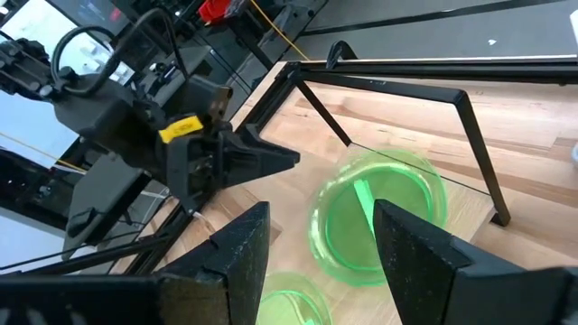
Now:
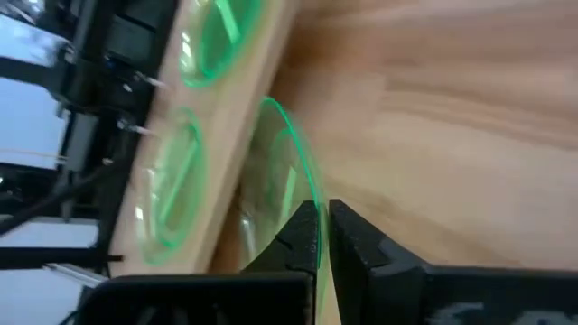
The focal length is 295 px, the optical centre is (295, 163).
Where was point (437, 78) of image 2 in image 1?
out of view
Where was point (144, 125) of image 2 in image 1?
[200, 210]
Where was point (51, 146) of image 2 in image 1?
[58, 147]
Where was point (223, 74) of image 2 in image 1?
[363, 278]
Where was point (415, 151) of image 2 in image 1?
out of view
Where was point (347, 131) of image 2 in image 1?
out of view
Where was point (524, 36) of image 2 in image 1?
out of view
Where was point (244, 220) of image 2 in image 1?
out of view
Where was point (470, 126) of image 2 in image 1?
out of view
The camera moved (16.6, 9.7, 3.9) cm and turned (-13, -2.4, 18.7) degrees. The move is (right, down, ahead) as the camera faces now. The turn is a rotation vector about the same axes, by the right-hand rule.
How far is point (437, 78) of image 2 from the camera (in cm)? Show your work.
Same point in image 1: out of view, so can't triangulate
Estimated depth ≈ 16.4 cm
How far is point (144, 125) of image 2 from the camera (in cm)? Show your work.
Same point in image 1: (200, 210)
Lens distortion: small
With the camera's turn undone = (200, 210) rotated by (13, 2.4, -18.7) degrees = (224, 169)
Parallax in x = 224 − 144 = 80 px
Pixels from centre = 224 − 295 = -71 px
Depth = (focal length × move right − pixels from centre × move ahead) ÷ parallax = (295 × 16.6 − (-71) × 3.9) ÷ 80 = (4897 − (-276.9)) ÷ 80 = 5173.9 ÷ 80 = 64.7 cm
